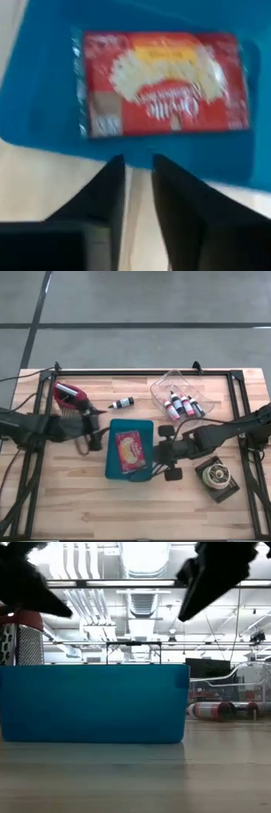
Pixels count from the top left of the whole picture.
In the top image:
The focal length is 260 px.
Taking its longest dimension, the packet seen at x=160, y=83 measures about 160mm.
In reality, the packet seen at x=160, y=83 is 102mm wide.
